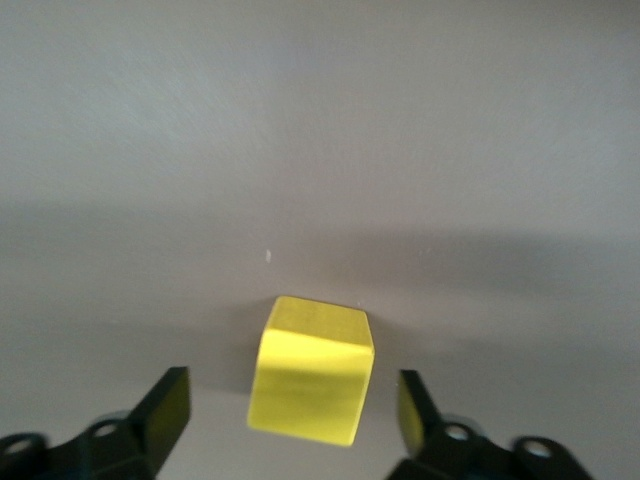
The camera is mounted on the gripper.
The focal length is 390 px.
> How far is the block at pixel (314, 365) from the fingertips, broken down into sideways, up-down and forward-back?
0.7 centimetres to the right; 0.5 centimetres up; 0.5 centimetres forward.
